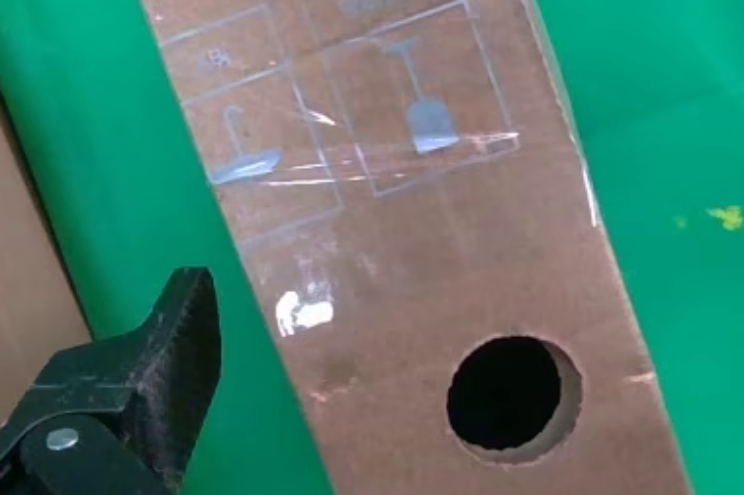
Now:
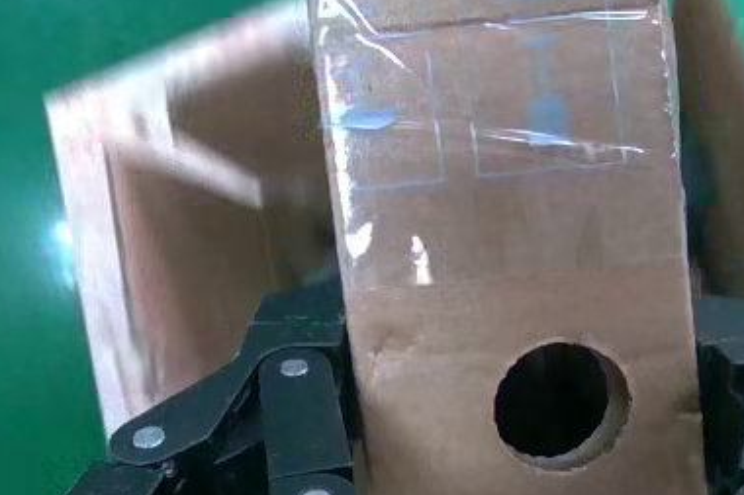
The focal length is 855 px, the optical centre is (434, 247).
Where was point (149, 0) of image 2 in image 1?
out of view
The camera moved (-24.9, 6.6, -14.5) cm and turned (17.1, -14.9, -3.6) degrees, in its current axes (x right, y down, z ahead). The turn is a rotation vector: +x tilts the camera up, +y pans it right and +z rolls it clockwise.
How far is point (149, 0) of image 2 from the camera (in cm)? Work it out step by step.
Match in image 1: out of view, so can't triangulate
Depth ≈ 61.0 cm
